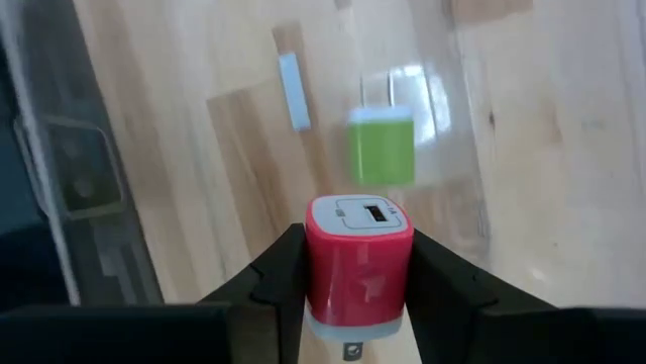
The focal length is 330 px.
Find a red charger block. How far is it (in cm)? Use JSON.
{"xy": [359, 229], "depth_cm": 8.4}
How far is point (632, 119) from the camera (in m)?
0.168
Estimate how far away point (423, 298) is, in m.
0.082
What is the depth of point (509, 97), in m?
0.169
